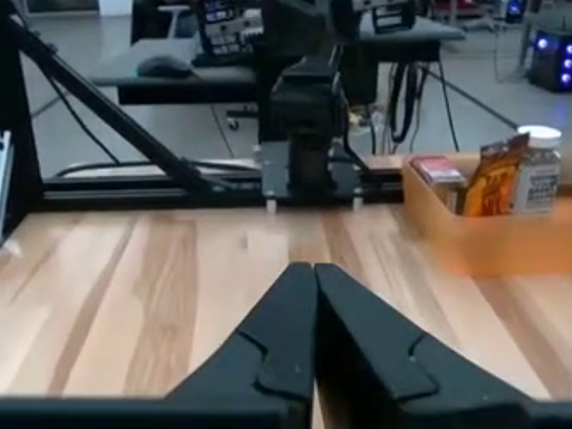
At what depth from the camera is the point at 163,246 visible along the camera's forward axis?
0.606m

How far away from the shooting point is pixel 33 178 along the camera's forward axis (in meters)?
0.676

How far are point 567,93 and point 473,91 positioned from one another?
71.7 centimetres

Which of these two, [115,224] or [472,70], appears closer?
[115,224]

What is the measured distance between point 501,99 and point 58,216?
166.69 inches

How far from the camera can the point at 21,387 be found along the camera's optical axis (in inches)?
16.19

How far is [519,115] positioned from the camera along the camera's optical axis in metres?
3.939

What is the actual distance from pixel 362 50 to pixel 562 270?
69.4 centimetres

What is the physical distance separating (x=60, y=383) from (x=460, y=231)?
1.217 ft

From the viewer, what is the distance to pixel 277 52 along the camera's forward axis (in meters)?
0.454

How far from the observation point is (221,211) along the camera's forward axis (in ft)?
2.257

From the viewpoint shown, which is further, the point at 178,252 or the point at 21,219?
the point at 21,219

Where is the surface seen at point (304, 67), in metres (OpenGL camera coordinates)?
(0.022, 0.176, -0.659)

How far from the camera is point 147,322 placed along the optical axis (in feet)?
1.589

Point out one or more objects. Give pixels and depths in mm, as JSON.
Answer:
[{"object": "orange tray", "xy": [518, 241], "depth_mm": 537}]

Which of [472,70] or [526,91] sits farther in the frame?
[472,70]

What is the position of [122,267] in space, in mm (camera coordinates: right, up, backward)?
(-170, -54, -569)

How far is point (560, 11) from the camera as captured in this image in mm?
4828
